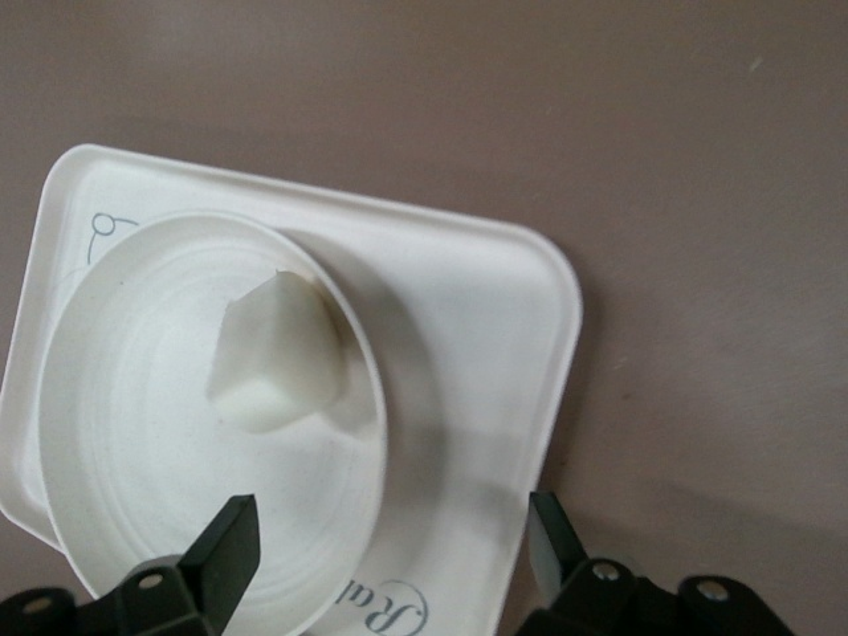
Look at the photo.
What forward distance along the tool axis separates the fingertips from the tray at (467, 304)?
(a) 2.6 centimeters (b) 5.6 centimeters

b

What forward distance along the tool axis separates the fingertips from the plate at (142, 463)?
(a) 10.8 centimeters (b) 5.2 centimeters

a

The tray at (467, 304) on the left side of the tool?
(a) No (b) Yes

a

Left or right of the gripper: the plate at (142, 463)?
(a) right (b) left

b

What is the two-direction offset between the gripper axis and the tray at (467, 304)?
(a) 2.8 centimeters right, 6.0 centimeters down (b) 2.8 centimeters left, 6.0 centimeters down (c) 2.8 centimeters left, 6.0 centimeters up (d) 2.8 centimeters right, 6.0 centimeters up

d

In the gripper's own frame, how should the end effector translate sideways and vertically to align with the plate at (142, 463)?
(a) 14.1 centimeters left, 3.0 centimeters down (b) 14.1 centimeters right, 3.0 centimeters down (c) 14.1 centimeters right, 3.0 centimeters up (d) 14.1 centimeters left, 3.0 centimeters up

a

